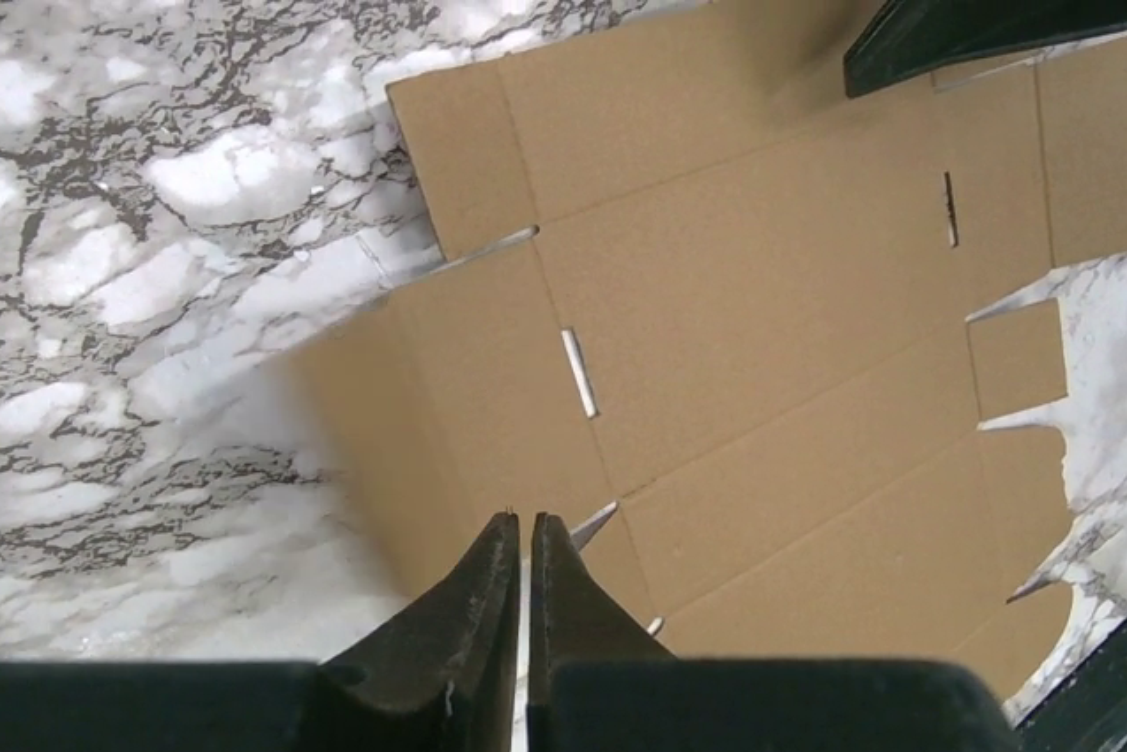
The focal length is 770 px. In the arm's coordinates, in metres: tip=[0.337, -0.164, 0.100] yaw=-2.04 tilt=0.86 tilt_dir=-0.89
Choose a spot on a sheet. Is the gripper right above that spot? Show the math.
Sheet: pixel (763, 264)
Where the gripper would land: (413, 470)
Offset right in the image ~ 0.125 m
Offset up in the image ~ 0.066 m
Image right, in the arm's axes = (cos(yaw), sin(yaw)) = (cos(-2.04), sin(-2.04)) = (-0.452, -0.892)
Image up, in the arm's axes = (-sin(yaw), cos(yaw)) = (0.892, -0.452)
Move = offset right * image right + offset up * image up = 0.125 * (-0.452, -0.892) + 0.066 * (0.892, -0.452) = (0.002, -0.141) m
New position = tip + move = (0.337, -0.164) + (0.002, -0.141) = (0.339, -0.305) m
Distance to move = sqrt(0.002**2 + (-0.141)**2) = 0.141 m
Lined up (within 0.02 m)? 0.141 >= 0.02, so no
